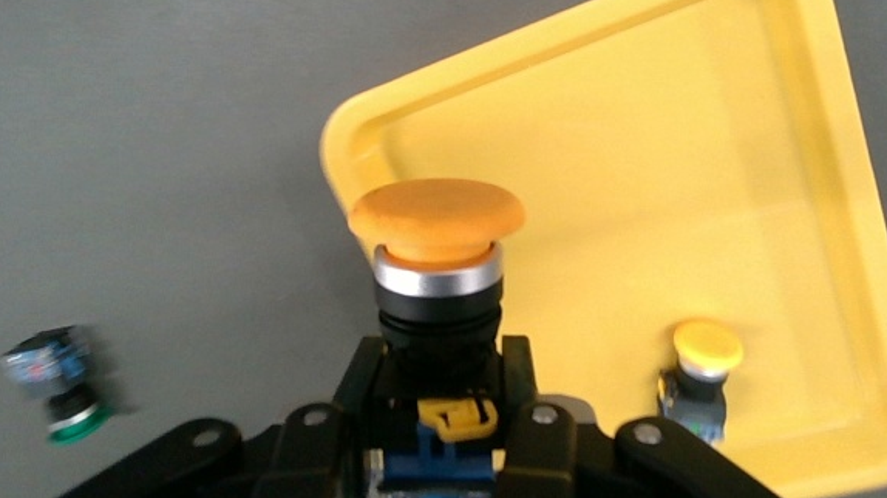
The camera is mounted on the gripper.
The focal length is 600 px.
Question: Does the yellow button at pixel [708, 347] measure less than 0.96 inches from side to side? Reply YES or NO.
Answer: NO.

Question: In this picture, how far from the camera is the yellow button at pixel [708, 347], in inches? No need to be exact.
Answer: 14 inches.

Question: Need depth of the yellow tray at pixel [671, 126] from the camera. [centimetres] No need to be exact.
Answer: 33 centimetres.

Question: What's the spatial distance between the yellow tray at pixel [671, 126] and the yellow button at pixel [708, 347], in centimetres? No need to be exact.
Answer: 13 centimetres.

